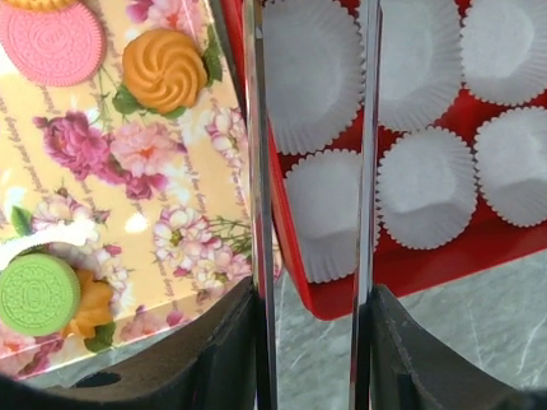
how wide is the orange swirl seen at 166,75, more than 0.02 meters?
Yes
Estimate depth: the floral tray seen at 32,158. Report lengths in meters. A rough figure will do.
0.26
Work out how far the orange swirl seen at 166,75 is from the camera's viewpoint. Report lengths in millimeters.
251
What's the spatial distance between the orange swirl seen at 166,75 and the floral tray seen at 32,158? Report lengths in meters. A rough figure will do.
0.08
